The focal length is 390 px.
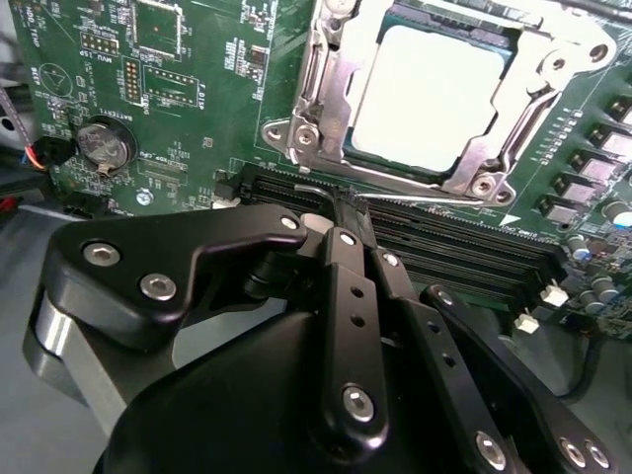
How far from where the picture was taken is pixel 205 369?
0.066 metres

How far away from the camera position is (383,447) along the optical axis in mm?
67

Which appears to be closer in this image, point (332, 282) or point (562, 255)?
point (332, 282)

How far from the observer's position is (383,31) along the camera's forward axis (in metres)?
0.117

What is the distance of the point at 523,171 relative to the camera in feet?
0.488

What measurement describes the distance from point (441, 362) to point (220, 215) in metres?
0.064

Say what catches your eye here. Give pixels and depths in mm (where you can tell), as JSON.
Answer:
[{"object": "thin wire locking lever", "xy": [434, 200]}, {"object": "cpu cover", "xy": [326, 94], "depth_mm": 131}, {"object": "green motherboard", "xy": [189, 99], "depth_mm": 145}, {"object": "coin battery", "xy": [104, 147], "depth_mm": 156}]

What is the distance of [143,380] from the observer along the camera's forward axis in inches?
2.63

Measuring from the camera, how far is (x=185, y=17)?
12.8 cm

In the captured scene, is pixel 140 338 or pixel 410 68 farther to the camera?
pixel 410 68

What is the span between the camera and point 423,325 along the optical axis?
95 millimetres

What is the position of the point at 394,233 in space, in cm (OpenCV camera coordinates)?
(3.5, 0.0, 17.0)

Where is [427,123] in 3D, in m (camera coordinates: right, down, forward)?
(0.038, -0.038, 0.133)

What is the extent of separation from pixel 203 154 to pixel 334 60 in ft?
0.218

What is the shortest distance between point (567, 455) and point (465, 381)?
0.073ft

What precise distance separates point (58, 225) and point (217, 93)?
0.331 feet

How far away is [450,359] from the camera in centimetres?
8.7

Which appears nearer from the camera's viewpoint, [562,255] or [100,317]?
[100,317]
